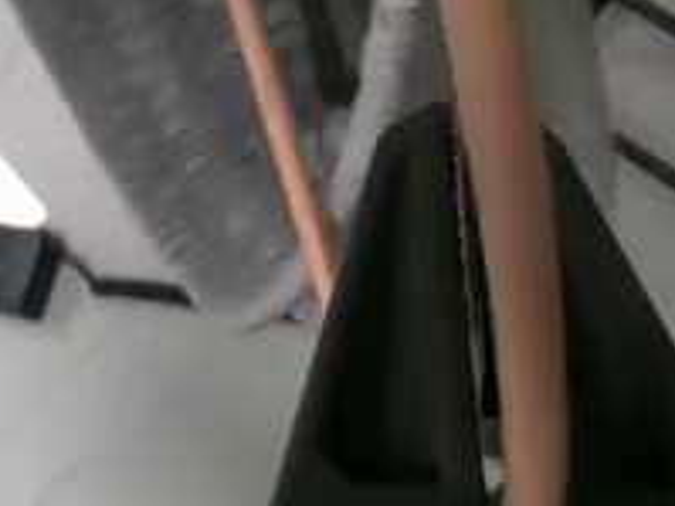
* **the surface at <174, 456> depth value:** 46 inches
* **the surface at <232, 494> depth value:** 45 inches
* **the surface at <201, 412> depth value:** 47 inches
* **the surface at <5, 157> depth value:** 53 inches
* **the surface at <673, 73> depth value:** 46 inches
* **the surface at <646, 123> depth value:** 46 inches
